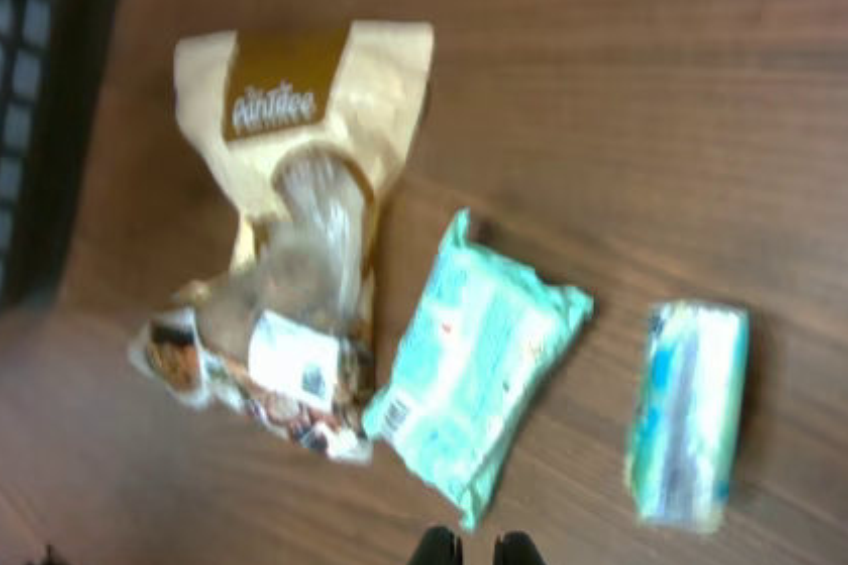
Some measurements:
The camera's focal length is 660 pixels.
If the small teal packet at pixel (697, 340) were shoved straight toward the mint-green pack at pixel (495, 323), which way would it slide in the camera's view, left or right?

left

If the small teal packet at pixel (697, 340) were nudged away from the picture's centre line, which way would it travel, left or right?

right

